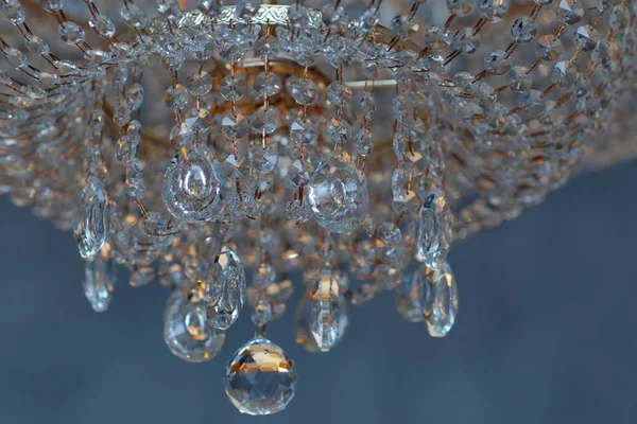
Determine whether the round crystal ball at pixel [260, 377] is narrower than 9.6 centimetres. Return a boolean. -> True
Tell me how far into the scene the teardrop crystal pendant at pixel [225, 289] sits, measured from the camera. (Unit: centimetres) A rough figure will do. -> Depth: 64 centimetres.
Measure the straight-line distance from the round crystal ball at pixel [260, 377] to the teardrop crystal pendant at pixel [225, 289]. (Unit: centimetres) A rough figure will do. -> 5 centimetres or so.
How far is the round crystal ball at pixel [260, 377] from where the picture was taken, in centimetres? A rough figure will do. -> Approximately 66 centimetres.
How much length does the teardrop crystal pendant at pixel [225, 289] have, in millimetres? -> Around 43 millimetres long.
